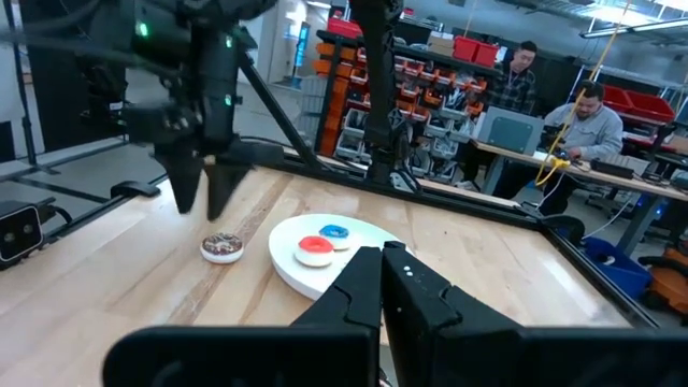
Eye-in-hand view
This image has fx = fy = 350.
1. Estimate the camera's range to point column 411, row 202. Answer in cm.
Somewhere near 72.0 centimeters.
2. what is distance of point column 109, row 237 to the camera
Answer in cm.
Looks like 39.3 centimeters.
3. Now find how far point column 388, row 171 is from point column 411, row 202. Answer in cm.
Around 7.9 centimeters, point to point.
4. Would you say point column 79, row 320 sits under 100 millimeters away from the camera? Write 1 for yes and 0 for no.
0
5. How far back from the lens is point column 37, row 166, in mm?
Roughly 2109 millimeters from the viewpoint.
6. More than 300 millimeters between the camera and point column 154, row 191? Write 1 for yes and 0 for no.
1
